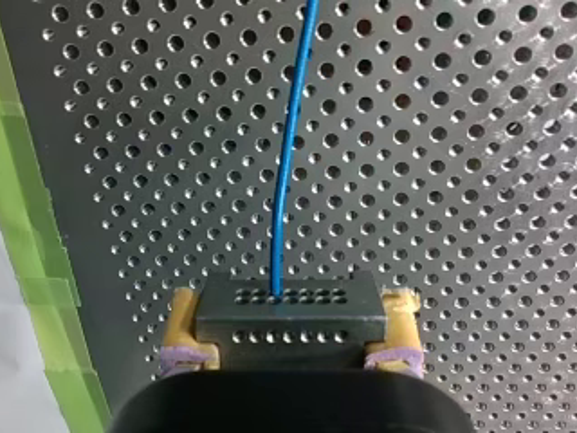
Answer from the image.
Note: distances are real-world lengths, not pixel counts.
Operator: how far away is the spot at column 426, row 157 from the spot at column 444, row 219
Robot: 4.3 cm
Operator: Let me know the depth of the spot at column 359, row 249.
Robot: 35.0 cm
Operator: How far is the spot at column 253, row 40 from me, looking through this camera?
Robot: 29.4 cm
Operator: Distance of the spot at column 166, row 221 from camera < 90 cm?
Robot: yes
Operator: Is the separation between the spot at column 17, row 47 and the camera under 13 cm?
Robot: no
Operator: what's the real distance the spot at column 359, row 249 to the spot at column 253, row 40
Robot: 14.4 cm
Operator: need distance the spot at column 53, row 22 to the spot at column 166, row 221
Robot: 13.2 cm
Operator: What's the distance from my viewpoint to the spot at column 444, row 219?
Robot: 33.3 cm
